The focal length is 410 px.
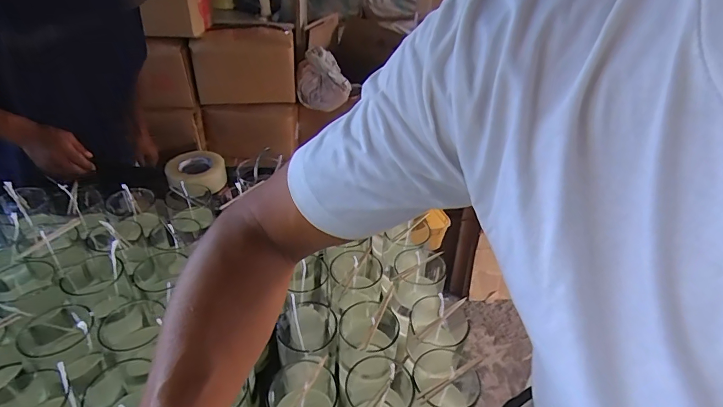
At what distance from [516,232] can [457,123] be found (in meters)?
0.070

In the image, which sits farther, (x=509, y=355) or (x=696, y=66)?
(x=509, y=355)

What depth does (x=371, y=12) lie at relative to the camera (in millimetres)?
1956

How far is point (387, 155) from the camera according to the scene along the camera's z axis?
27.5 cm

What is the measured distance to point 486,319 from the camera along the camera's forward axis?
168.9 cm

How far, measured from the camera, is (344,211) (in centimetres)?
29.8

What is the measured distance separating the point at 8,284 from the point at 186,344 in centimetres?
52.5

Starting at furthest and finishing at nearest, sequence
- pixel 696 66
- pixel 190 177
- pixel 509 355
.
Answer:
pixel 509 355 > pixel 190 177 > pixel 696 66

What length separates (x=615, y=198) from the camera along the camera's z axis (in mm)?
199

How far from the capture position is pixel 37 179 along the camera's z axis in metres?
1.030

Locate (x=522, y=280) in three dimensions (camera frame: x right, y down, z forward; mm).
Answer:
(96, 46, 243)

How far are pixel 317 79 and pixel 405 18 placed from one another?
0.753 meters

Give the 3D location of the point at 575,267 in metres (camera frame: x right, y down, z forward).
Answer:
(0.111, 0.033, 0.212)

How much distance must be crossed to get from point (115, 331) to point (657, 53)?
26.26 inches

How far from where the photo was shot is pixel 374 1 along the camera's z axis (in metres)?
1.938

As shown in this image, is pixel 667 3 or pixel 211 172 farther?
pixel 211 172

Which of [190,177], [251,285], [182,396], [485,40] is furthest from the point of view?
[190,177]

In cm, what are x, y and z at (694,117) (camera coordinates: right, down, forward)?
(13.2, -3.4, 16.2)

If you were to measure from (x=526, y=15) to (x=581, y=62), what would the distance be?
36mm

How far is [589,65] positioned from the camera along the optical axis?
0.185 meters

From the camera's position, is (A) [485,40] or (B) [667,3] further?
(A) [485,40]

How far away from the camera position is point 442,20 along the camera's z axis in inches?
9.36

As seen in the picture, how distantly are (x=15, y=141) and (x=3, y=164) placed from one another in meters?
0.123
